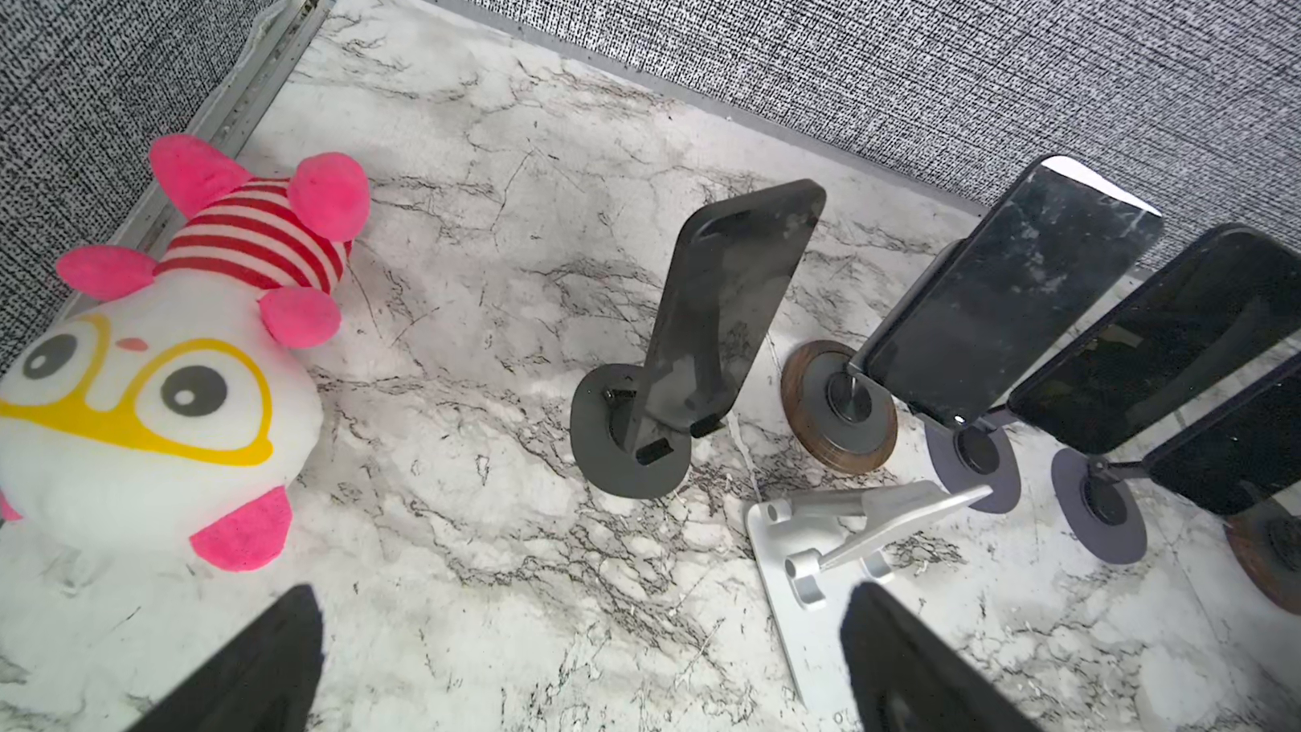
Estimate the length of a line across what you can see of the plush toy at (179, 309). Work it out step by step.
Actual size ≈ 18.0 cm
Endpoints: (126, 547), (215, 150)
Apparent size = √((215 - 126)² + (547 - 150)²) = 407 px
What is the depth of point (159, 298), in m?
0.236
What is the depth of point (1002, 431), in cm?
43.3
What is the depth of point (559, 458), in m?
0.331
